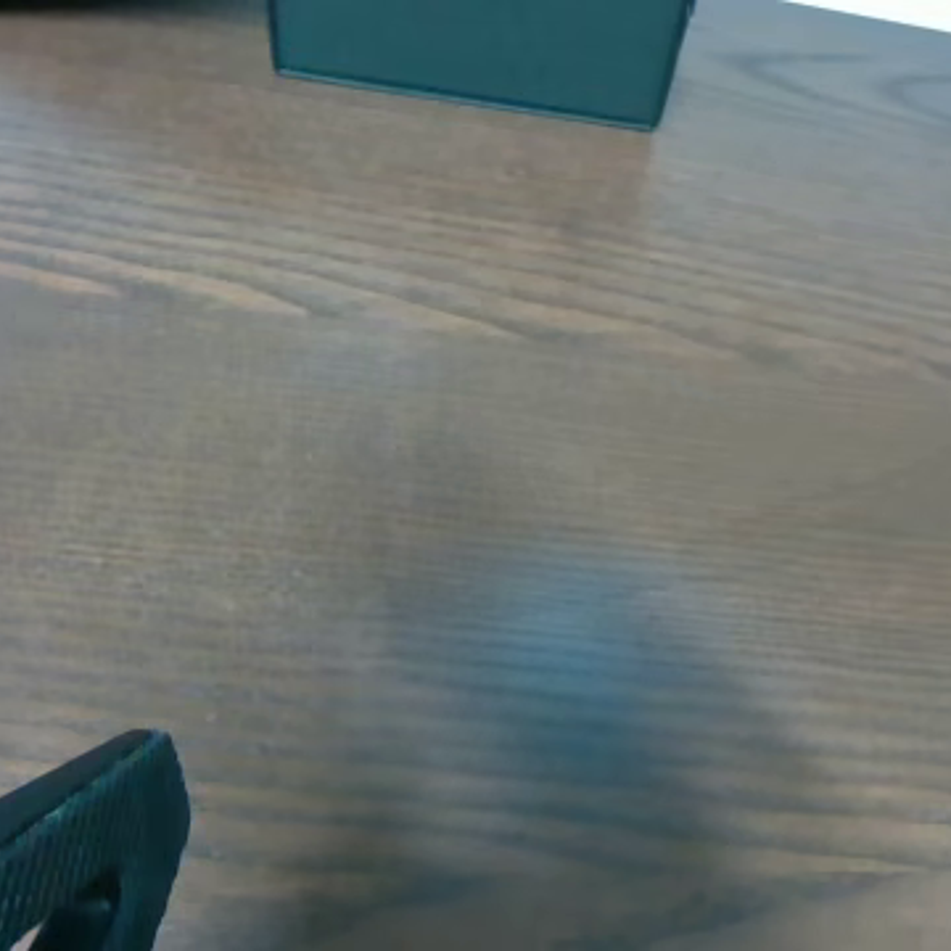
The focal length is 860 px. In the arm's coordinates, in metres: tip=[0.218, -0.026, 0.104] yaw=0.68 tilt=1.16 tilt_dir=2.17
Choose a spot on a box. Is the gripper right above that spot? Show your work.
Box: pixel (561, 56)
Going straight down, the gripper lands: below the picture
Gap right in the picture ≈ 0.010 m
Gap up in the picture ≈ 0.361 m
Picture right, in the arm's axes = (cos(yaw), sin(yaw)) = (cos(0.68), sin(0.68)) = (0.778, 0.629)
Picture up, in the arm's axes = (-sin(yaw), cos(yaw)) = (-0.629, 0.778)
Move = gap right · picture right + gap up · picture up = 0.010 · (0.778, 0.629) + 0.361 · (-0.629, 0.778) = (-0.219, 0.287) m
Goal = tip + move = (0.218, -0.026) + (-0.219, 0.287) = (-0.001, 0.261) m
Distance to move = √((-0.219)² + 0.287²) = 0.361 m
Lined up (within 0.02 m)? 0.361 ≥ 0.02, so no
